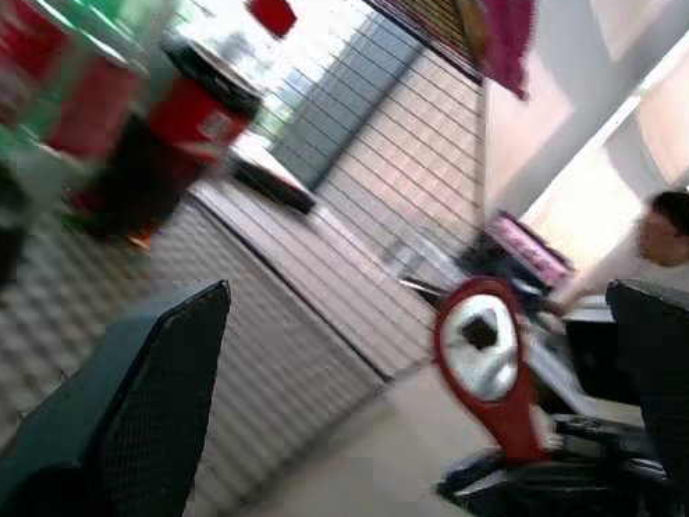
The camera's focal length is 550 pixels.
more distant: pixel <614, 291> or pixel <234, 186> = Pixel <234, 186>
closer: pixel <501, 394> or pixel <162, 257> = Pixel <501, 394>
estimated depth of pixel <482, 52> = 29 centimetres
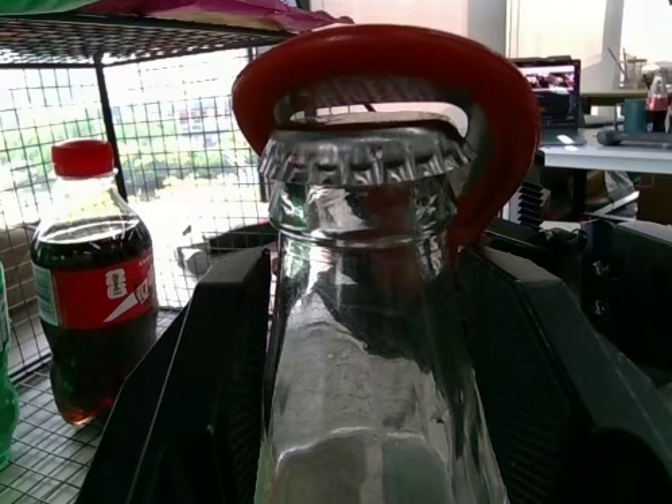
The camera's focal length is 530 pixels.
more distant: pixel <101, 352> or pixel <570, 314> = Pixel <101, 352>
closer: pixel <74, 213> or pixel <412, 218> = Pixel <412, 218>
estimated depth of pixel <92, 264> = 28 centimetres
